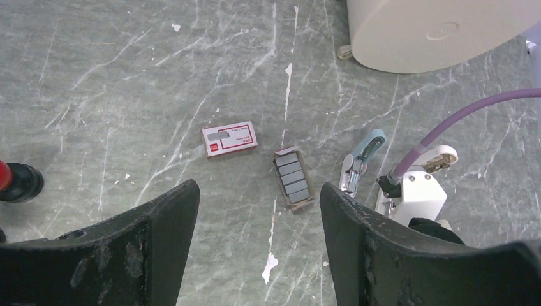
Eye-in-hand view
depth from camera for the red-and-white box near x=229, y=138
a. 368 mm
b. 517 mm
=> a. 368 mm
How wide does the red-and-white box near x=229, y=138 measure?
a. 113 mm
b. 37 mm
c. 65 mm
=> b. 37 mm
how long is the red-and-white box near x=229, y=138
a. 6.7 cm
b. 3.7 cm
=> a. 6.7 cm
